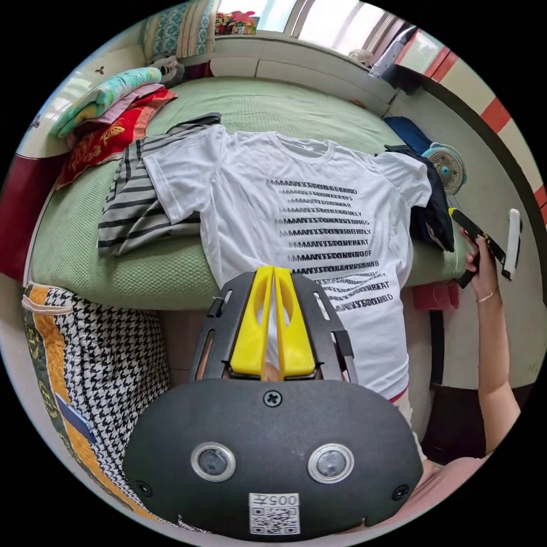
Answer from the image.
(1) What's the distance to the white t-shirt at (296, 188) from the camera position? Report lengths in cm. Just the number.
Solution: 34.0
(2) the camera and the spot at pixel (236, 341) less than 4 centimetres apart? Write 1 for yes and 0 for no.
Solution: 0
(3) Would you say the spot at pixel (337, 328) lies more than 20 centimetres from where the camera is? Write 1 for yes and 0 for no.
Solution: 0
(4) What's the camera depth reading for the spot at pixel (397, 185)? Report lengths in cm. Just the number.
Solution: 35.2
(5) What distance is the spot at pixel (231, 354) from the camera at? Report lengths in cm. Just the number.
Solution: 6.7
